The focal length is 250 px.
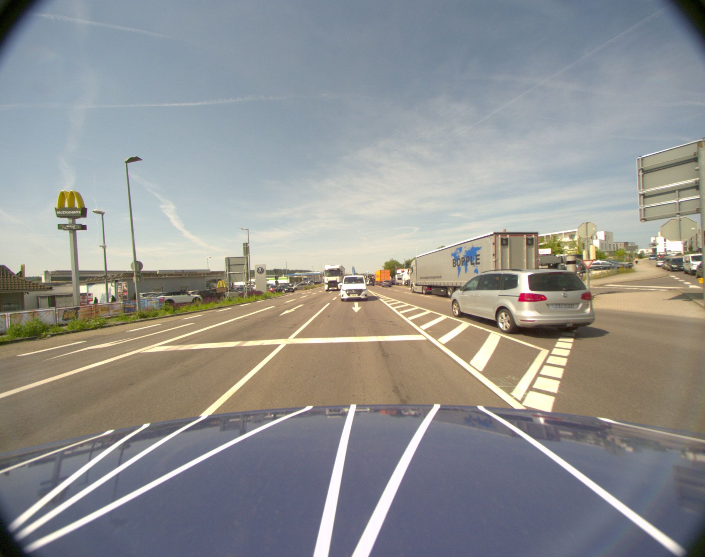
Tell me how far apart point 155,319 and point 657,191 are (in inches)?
953

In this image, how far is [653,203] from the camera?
10203 mm

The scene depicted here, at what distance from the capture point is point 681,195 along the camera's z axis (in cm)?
963

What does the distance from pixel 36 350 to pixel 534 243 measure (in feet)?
66.7

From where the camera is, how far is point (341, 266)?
3861cm

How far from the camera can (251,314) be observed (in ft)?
44.2

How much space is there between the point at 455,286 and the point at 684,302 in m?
10.2

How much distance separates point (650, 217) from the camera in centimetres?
1030

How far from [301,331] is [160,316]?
1115 centimetres

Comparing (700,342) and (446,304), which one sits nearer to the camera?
(700,342)

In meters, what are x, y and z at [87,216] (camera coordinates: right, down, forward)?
(-31.69, -7.70, 29.43)

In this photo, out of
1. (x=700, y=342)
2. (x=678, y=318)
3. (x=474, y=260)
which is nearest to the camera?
(x=700, y=342)

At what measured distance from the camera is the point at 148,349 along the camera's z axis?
273 inches

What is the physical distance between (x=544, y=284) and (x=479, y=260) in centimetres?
1013

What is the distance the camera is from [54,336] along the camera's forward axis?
10004mm

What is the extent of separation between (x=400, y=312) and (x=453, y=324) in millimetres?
3550

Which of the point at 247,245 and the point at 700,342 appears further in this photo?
the point at 247,245

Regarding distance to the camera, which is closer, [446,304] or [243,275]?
[446,304]

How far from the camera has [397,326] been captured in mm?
8537

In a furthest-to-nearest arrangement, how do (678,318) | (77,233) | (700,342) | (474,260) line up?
1. (77,233)
2. (474,260)
3. (678,318)
4. (700,342)

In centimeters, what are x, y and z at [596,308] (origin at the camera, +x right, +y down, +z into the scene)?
(490, 54, 500)

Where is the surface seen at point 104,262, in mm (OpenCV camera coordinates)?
(-18552, -1422, 18411)

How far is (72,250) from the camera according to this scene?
29.1 meters
